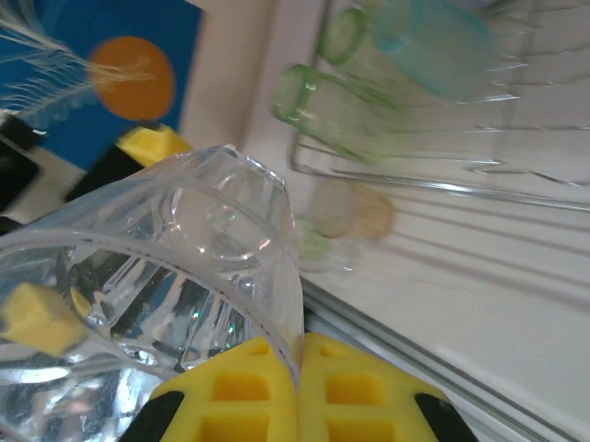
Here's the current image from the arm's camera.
does the spot at pixel <339, 313> exceed 40 cm in distance from the camera
Return a boolean. -> true
Depth reading at the spot at pixel <489, 90>? -> approximately 36.4 cm
In three-dimensional space, how far apart are the amber cup at pixel <361, 212> and the spot at pixel <468, 17>? -> approximately 21.4 cm
Checking: how far is the spot at pixel <468, 17> from my camera right now? -> approximately 34.0 cm
What's the 3D distance the spot at pixel <339, 313> to the spot at pixel <330, 275>? -> approximately 5.6 cm
What's the distance to the amber cup at pixel <361, 212> from the camera position? -> approximately 40.3 cm
